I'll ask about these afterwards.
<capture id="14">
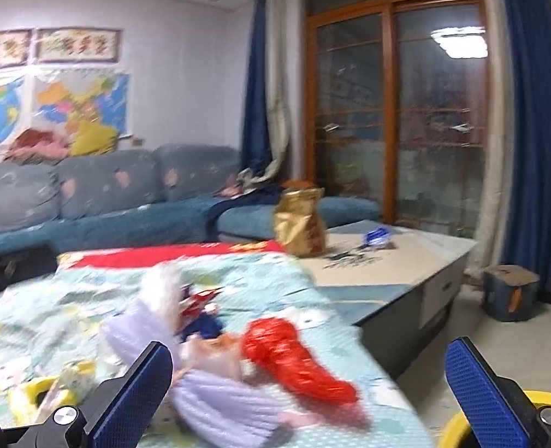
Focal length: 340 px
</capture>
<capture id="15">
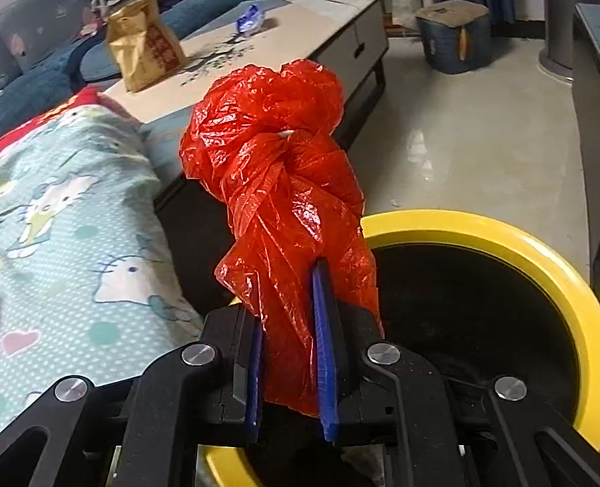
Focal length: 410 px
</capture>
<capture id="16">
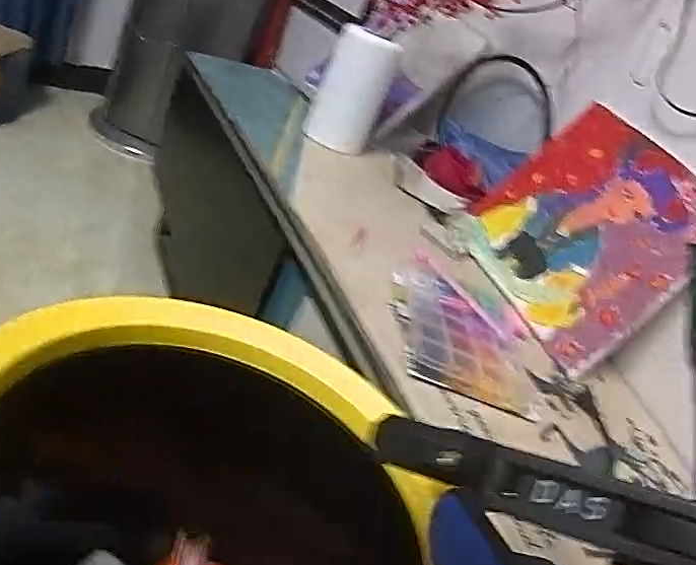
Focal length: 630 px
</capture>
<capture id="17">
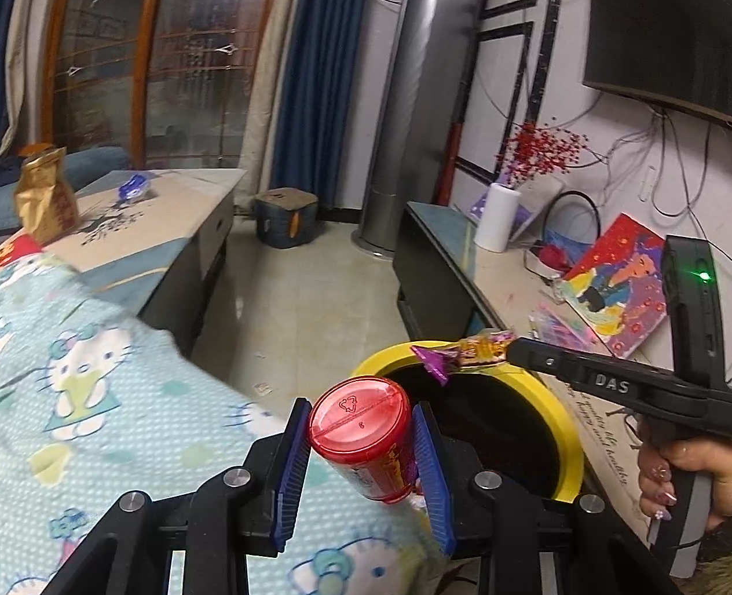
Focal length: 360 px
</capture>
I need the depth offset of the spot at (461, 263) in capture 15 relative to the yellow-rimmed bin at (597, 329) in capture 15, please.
0.11 m.

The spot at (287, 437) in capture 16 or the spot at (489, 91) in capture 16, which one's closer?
The spot at (287, 437) in capture 16.

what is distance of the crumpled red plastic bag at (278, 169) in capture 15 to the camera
0.13 m.

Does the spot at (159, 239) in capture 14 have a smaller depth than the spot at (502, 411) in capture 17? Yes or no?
No.

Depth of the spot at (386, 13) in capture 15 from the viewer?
1.80 m.

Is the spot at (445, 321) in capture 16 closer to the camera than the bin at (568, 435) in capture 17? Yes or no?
No.

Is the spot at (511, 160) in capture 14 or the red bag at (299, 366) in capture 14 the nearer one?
The red bag at (299, 366) in capture 14.

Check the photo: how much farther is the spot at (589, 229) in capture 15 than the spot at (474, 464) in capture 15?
0.68 m.

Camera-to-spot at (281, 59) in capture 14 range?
2.91 m.

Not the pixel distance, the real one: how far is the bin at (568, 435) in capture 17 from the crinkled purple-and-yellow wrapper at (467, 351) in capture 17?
0.22 m.

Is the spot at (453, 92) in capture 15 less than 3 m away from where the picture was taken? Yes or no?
Yes.

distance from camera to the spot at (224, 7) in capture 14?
3.35 m.

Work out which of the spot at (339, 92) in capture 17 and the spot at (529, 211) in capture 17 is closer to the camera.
The spot at (529, 211) in capture 17.

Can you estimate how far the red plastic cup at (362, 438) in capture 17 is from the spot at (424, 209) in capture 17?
1.23 m.

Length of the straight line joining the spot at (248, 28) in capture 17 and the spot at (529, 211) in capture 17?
2.01 m.

